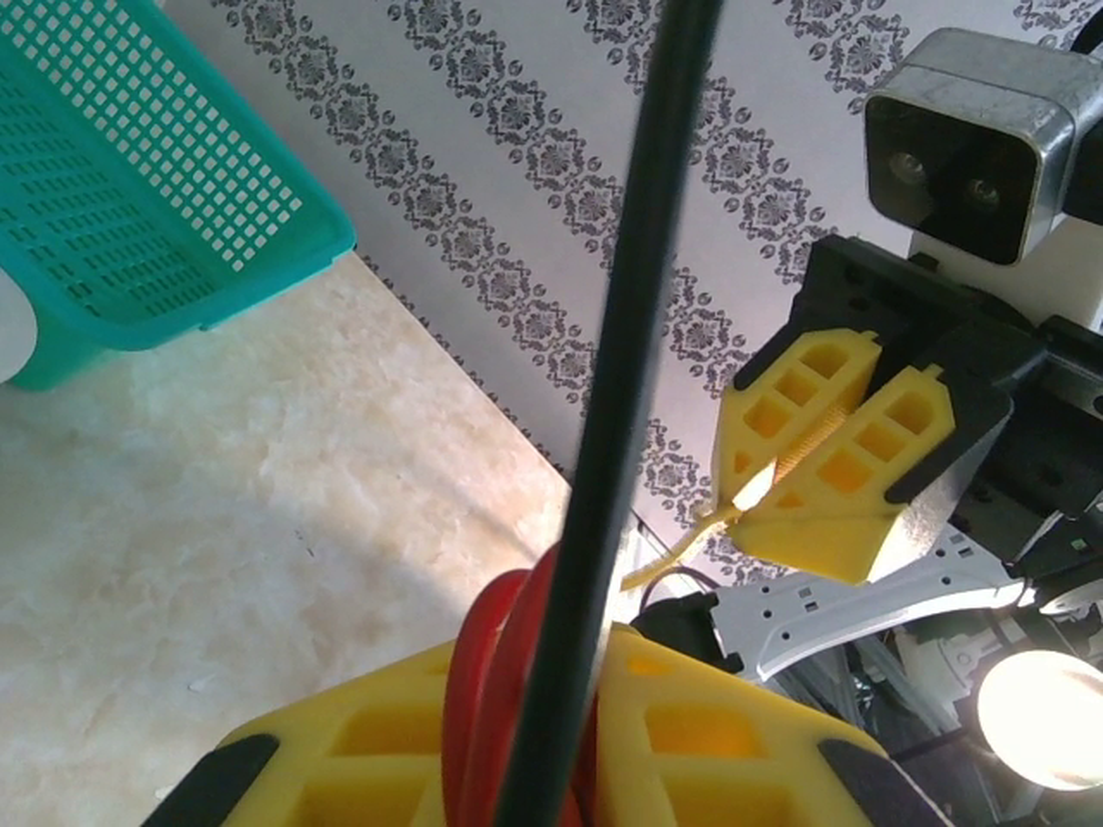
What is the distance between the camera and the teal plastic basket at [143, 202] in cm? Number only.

50.5

